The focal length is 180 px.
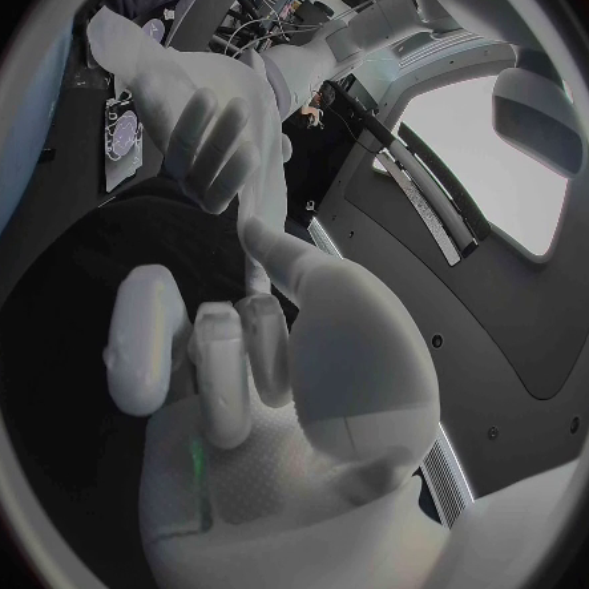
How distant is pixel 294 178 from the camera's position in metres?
2.766

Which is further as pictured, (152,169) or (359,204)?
(359,204)

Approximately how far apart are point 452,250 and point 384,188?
1.847 m

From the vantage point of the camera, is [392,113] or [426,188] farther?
[392,113]

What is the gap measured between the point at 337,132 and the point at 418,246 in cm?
207.7

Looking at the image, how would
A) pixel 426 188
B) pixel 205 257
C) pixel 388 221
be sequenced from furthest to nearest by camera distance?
pixel 388 221 → pixel 205 257 → pixel 426 188

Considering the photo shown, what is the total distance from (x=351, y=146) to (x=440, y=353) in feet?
9.135

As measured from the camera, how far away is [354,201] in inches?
87.47

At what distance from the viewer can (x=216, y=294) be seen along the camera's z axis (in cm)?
82.7

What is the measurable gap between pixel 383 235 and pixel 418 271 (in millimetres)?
538

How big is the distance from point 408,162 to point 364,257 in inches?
60.37

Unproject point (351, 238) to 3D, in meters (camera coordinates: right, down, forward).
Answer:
(0.720, -0.560, 2.127)

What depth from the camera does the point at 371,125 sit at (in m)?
0.475

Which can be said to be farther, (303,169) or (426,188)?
(303,169)

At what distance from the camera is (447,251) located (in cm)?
34.0

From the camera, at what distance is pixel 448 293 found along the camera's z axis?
105.2 centimetres

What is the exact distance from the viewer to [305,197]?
296.2 cm

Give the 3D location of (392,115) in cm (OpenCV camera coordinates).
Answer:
(144.4, -208.3, 184.4)

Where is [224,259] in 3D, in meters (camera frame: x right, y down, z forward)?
(-0.444, -0.173, 1.063)

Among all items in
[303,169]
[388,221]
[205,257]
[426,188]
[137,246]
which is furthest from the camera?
[303,169]

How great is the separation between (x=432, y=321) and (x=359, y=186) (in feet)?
5.715

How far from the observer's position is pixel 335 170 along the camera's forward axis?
2.738 meters

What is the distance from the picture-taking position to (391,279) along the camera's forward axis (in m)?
1.516
